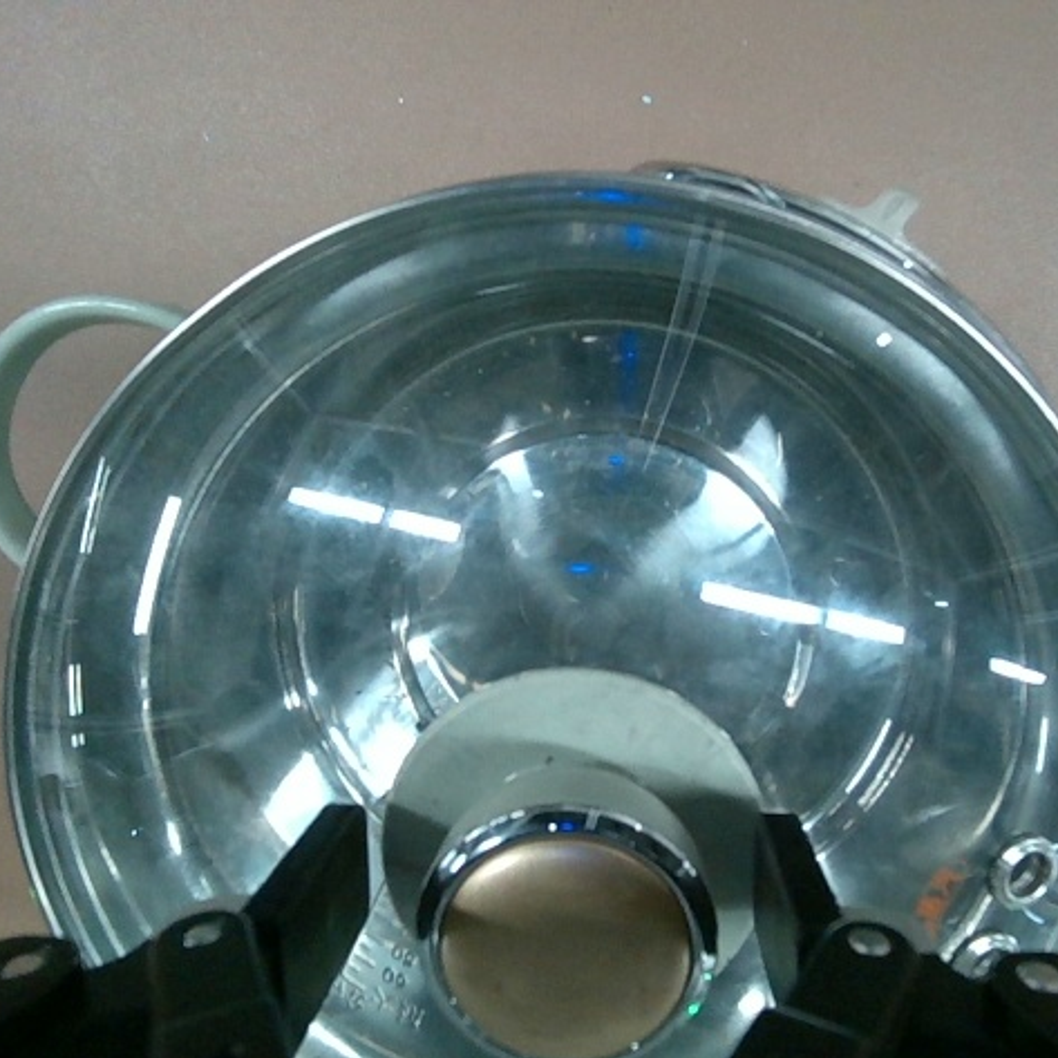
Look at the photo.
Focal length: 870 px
Q1. For my lab report, what is the width of the round lid knob at (564, 938)? (in millimeters) Answer in a sentence.
A1. In reality, the round lid knob at (564, 938) is 37 mm wide.

Q2. Camera distance of the round lid knob at (564, 938)? (in millimeters) Answer in a sentence.
A2. The camera depth at the round lid knob at (564, 938) is 127 mm.

